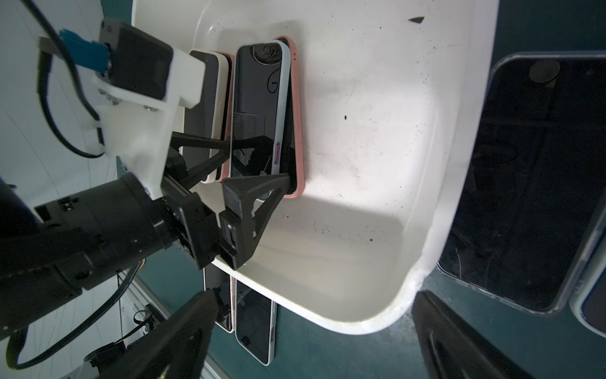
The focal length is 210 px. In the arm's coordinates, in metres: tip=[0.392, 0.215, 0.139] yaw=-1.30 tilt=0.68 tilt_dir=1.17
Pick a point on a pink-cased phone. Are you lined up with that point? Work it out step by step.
Pink-cased phone: pixel (297, 137)
Where the gripper would land if lowered straight down: (380, 236)
Offset right in the image ≈ -0.077 m
Offset up in the image ≈ 0.088 m
Image right, in the arm's axes = (cos(yaw), sin(yaw)) = (cos(-1.30), sin(-1.30)) = (0.267, -0.964)
Image up, in the arm's axes = (-sin(yaw), cos(yaw)) = (0.964, 0.267)
Move = offset right × image right + offset up × image up = -0.077 × (0.267, -0.964) + 0.088 × (0.964, 0.267) = (0.064, 0.098) m
New position = tip + move = (0.392, 0.215) + (0.064, 0.098) = (0.456, 0.313) m
Length of the move = √(0.064² + 0.098²) = 0.117 m
Lined up (within 0.02 m)? 0.117 ≥ 0.02, so no
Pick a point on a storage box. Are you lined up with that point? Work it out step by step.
Storage box: pixel (377, 147)
Where the gripper would land if lowered straight down: (380, 236)
Offset right in the image ≈ -0.004 m
Offset up in the image ≈ 0.077 m
Image right, in the arm's axes = (cos(yaw), sin(yaw)) = (cos(-1.30), sin(-1.30)) = (0.267, -0.964)
Image up, in the arm's axes = (-sin(yaw), cos(yaw)) = (0.964, 0.267)
Move = offset right × image right + offset up × image up = -0.004 × (0.267, -0.964) + 0.077 × (0.964, 0.267) = (0.073, 0.024) m
New position = tip + move = (0.392, 0.215) + (0.073, 0.024) = (0.465, 0.239) m
Length of the move = √(0.073² + 0.024²) = 0.077 m
Lined up (within 0.02 m)? 0.077 ≥ 0.02, so no
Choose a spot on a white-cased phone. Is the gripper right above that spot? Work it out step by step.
White-cased phone: pixel (210, 108)
Where the gripper would land if lowered straight down: (380, 236)
Offset right in the image ≈ -0.194 m
Offset up in the image ≈ 0.127 m
Image right, in the arm's axes = (cos(yaw), sin(yaw)) = (cos(-1.30), sin(-1.30)) = (0.267, -0.964)
Image up, in the arm's axes = (-sin(yaw), cos(yaw)) = (0.964, 0.267)
Move = offset right × image right + offset up × image up = -0.194 × (0.267, -0.964) + 0.127 × (0.964, 0.267) = (0.071, 0.221) m
New position = tip + move = (0.392, 0.215) + (0.071, 0.221) = (0.463, 0.436) m
Length of the move = √(0.071² + 0.221²) = 0.232 m
Lined up (within 0.02 m)? 0.232 ≥ 0.02, so no
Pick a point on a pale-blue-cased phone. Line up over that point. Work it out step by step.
Pale-blue-cased phone: pixel (259, 108)
Where the gripper would land if lowered straight down: (380, 236)
Offset right in the image ≈ -0.114 m
Offset up in the image ≈ 0.116 m
Image right, in the arm's axes = (cos(yaw), sin(yaw)) = (cos(-1.30), sin(-1.30)) = (0.267, -0.964)
Image up, in the arm's axes = (-sin(yaw), cos(yaw)) = (0.964, 0.267)
Move = offset right × image right + offset up × image up = -0.114 × (0.267, -0.964) + 0.116 × (0.964, 0.267) = (0.081, 0.141) m
New position = tip + move = (0.392, 0.215) + (0.081, 0.141) = (0.473, 0.356) m
Length of the move = √(0.081² + 0.141²) = 0.163 m
Lined up to begin with (within 0.02 m)? 0.163 ≥ 0.02, so no
